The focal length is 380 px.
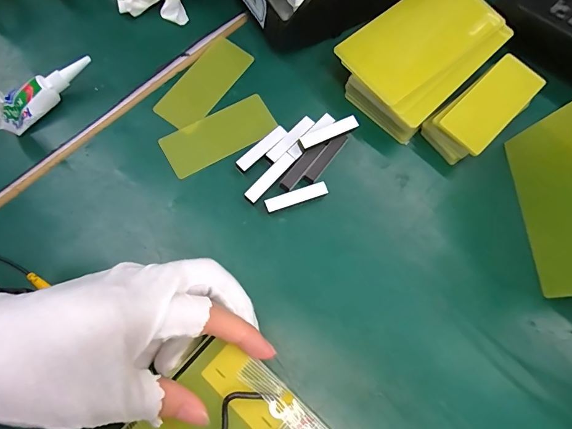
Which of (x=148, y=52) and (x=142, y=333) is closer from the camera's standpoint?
(x=142, y=333)

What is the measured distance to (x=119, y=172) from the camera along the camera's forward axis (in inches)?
11.89

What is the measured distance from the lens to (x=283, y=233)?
308mm

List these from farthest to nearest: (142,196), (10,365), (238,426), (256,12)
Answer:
(256,12)
(142,196)
(238,426)
(10,365)

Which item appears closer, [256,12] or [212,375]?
[212,375]

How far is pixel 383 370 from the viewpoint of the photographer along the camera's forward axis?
11.16 inches

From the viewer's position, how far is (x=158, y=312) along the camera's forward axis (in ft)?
0.568

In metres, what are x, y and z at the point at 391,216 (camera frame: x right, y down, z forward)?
(0.085, 0.001, 0.321)

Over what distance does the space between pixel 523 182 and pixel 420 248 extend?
0.342 feet

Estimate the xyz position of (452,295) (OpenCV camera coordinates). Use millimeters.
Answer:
(127, 62, 306)

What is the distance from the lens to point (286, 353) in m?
0.283

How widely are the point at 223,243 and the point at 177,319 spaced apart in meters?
0.125

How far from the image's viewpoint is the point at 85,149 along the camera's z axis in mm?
305

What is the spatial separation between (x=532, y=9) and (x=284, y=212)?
27.1cm

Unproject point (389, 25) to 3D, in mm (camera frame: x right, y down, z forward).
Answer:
(87, -161, 333)

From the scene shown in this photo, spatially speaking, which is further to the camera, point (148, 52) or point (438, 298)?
point (148, 52)

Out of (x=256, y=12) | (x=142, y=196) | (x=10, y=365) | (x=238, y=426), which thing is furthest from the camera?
(x=256, y=12)

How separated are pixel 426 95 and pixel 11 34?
39.1 cm

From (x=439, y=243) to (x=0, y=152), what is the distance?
37.1 centimetres

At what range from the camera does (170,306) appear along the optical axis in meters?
0.178

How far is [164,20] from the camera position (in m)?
0.352

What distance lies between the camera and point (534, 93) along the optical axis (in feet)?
1.102

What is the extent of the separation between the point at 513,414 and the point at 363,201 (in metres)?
0.184
